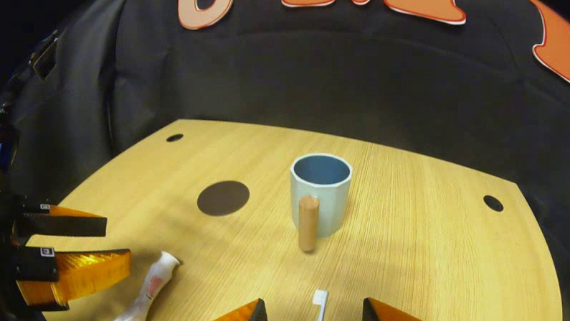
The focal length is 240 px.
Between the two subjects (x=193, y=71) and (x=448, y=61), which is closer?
(x=448, y=61)

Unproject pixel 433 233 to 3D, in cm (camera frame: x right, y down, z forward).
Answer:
(21.4, 10.9, 26.4)

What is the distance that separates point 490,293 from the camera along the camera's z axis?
15.4 cm

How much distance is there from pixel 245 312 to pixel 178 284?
6.19 inches

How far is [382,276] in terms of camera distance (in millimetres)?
211

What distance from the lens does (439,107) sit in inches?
15.11

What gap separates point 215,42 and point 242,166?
411mm

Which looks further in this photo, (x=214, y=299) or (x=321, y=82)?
(x=321, y=82)

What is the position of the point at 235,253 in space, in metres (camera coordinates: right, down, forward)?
(-0.063, 0.124, 0.252)

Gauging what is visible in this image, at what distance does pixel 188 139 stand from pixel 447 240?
0.616m

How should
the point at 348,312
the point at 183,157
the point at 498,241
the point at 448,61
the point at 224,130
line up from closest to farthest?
the point at 348,312 → the point at 498,241 → the point at 448,61 → the point at 183,157 → the point at 224,130

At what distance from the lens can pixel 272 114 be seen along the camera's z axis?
1.969 ft

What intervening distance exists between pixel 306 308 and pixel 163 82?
2.710 ft

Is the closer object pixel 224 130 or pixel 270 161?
pixel 270 161

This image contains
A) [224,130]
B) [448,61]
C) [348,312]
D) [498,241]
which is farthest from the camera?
[224,130]

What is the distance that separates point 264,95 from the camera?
22.58 inches

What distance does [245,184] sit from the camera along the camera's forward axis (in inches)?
14.96

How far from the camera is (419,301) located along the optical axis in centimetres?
17.3

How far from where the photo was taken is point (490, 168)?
38.6 centimetres

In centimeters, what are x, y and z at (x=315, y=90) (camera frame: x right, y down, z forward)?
(6.4, -18.4, 50.5)

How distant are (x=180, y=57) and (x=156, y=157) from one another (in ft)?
1.246

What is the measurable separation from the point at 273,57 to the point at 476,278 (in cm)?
60.8

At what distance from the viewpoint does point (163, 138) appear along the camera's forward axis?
0.598 m
